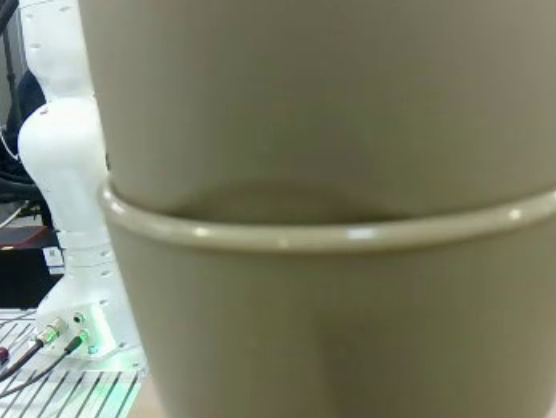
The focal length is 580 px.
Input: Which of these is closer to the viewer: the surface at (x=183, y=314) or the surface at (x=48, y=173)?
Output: The surface at (x=183, y=314)
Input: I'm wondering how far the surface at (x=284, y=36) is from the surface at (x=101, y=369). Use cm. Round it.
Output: 87 cm
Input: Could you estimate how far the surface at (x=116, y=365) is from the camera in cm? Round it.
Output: 84 cm
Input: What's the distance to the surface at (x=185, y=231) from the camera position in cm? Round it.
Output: 6 cm
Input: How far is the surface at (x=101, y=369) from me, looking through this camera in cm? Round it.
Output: 83 cm
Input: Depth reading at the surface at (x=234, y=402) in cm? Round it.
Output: 7 cm
